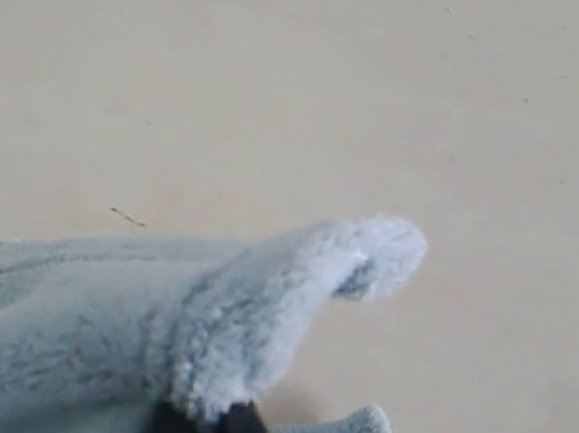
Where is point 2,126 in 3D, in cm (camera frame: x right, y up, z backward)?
(-16.7, 5.3, -44.6)

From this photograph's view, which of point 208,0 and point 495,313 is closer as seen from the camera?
point 495,313

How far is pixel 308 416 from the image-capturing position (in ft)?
1.259

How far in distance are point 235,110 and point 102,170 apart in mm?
86

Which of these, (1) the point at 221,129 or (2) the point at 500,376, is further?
(1) the point at 221,129

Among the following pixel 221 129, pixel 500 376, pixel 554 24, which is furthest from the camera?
pixel 554 24

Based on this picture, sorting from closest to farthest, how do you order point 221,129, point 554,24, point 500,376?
1. point 500,376
2. point 221,129
3. point 554,24

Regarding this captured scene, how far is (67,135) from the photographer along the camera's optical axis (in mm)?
446

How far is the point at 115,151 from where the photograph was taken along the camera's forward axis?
44.4 cm

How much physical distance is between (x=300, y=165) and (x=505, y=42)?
15.5 cm

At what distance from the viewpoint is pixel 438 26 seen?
50.3cm

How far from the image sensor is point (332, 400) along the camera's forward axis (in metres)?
0.388

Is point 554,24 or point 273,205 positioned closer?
point 273,205

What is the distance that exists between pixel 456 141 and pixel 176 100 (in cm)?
16.4

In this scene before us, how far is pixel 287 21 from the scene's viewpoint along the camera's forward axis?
497mm

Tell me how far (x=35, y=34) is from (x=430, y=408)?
0.320 m

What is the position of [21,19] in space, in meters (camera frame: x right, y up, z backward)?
(-0.168, 0.124, -0.484)

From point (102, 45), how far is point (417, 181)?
0.208 m

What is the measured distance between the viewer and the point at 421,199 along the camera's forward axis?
44.5 cm

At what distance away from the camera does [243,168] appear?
1.459 ft

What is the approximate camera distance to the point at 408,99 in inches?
18.73

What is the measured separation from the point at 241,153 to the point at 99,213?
89 millimetres

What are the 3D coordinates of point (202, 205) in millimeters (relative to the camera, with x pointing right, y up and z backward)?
(-48, 6, -432)
